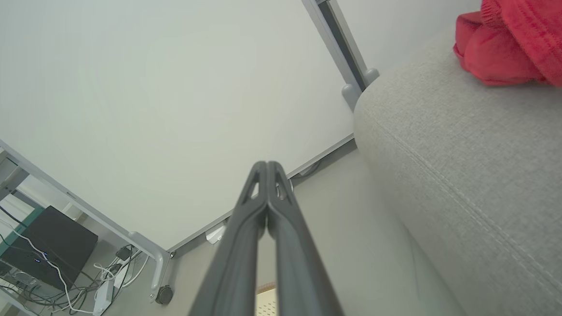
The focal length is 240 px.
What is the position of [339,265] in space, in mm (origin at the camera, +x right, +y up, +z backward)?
(148, -276, -611)

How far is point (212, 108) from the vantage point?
0.707 metres

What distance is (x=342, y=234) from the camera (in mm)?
669

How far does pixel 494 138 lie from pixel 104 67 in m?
0.808

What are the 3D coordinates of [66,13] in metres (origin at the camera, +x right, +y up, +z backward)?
(-0.529, 0.358, -0.528)

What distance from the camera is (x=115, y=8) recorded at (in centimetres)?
54.1

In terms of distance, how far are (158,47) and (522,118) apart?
2.345 ft

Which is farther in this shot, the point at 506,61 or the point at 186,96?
the point at 186,96

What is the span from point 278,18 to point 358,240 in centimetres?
62.1

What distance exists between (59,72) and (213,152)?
1.565ft

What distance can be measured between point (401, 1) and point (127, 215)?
3.739 feet

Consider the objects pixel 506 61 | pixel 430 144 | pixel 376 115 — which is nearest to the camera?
pixel 506 61

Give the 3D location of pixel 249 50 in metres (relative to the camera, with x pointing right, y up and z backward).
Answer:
(-0.087, 0.295, -0.641)

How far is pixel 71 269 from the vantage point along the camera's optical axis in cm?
157.2

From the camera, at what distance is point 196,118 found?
0.715 m

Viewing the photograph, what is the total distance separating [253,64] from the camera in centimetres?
66.2

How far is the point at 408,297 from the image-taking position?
0.480m

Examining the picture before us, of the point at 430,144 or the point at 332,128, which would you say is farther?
the point at 332,128

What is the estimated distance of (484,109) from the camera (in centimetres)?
23.7

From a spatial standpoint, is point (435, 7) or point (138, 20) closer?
point (138, 20)

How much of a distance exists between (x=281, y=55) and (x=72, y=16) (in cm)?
53.9

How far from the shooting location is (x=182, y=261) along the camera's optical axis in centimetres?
101.0

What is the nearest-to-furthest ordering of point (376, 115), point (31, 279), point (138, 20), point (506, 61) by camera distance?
1. point (506, 61)
2. point (376, 115)
3. point (138, 20)
4. point (31, 279)
